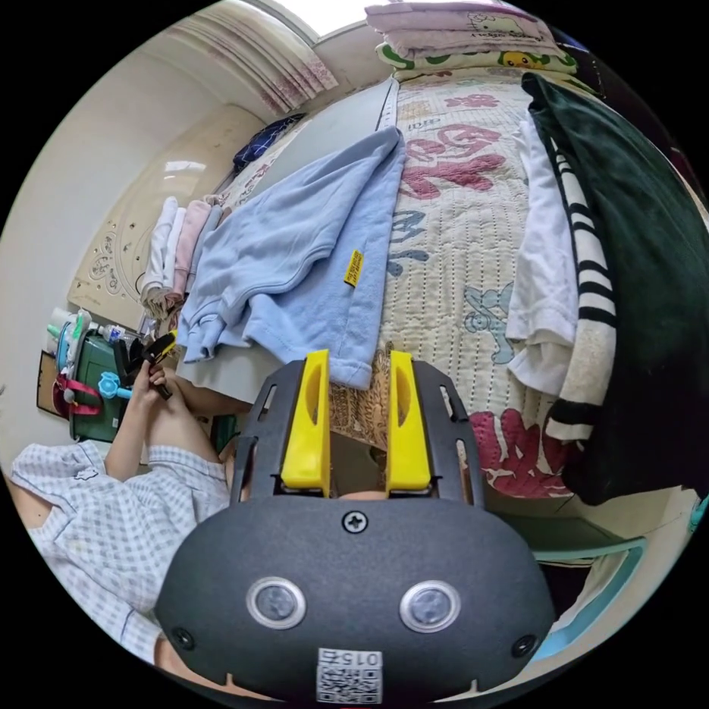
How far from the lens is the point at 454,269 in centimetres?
18.2

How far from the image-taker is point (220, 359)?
0.30m

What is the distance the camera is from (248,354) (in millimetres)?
267

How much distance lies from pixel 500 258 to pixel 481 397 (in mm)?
129

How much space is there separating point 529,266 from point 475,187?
0.551 feet

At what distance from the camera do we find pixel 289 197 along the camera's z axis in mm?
354

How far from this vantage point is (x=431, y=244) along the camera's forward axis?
0.20 meters

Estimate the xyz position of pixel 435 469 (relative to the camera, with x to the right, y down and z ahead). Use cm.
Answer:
(2.6, 3.7, 6.0)

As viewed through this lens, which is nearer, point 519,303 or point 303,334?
point 519,303

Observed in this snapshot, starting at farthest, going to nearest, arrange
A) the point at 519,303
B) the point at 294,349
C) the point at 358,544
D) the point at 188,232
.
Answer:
the point at 188,232, the point at 294,349, the point at 519,303, the point at 358,544

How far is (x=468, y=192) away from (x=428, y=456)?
0.984ft

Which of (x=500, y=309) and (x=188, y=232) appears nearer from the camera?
(x=500, y=309)

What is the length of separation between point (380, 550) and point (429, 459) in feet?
0.11

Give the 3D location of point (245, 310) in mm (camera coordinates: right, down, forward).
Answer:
(-166, -68, 300)

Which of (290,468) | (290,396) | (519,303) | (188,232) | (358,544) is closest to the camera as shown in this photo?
(358,544)

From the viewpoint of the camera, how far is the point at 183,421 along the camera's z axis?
0.52 meters

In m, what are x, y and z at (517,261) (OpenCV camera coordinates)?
(0.137, -0.079, 0.140)

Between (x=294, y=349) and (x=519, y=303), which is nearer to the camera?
(x=519, y=303)

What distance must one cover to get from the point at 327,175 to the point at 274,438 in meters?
0.41

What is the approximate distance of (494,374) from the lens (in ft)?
0.50

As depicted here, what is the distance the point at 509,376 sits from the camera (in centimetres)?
14.3

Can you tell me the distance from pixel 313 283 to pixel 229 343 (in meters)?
0.16

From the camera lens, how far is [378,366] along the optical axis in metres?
0.20
